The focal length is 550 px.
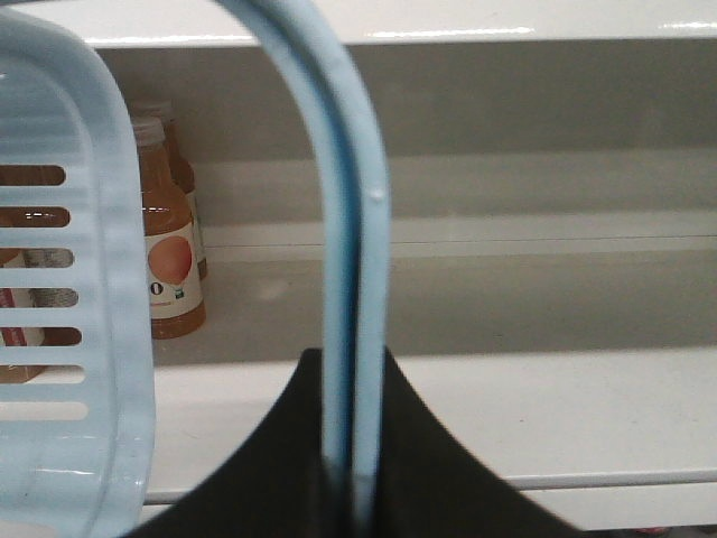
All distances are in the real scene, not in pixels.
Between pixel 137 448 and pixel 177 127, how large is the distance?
399 mm

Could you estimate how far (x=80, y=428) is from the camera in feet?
0.776

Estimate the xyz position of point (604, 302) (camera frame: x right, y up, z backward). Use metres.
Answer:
(0.250, -0.052, -0.546)

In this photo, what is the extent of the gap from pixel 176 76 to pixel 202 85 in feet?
0.081

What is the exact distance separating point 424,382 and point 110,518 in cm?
26.7

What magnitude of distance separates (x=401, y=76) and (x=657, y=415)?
39.2cm

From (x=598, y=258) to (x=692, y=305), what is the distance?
109 mm

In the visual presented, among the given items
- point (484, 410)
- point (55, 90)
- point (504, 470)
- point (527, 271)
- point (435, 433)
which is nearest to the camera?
point (435, 433)

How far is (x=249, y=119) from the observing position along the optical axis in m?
0.566

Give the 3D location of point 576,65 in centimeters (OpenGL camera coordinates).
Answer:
(24.0, 19.2, -58.6)

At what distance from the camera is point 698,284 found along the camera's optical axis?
1.878ft

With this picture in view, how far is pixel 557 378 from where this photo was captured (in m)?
0.442

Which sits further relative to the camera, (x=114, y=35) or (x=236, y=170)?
(x=236, y=170)

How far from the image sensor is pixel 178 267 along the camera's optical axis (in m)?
0.515

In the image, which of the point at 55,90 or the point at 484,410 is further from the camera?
the point at 484,410

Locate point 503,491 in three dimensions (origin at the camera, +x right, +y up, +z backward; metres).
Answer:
(0.020, -0.030, -0.070)

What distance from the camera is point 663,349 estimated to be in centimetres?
47.4

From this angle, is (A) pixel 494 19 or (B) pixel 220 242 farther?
(B) pixel 220 242

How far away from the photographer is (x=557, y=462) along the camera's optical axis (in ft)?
1.211

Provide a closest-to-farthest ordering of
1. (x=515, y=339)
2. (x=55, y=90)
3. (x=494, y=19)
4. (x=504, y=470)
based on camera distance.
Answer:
(x=55, y=90) < (x=494, y=19) < (x=504, y=470) < (x=515, y=339)

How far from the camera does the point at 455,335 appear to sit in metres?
0.499

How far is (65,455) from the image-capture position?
23.8 centimetres

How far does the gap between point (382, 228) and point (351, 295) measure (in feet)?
0.038
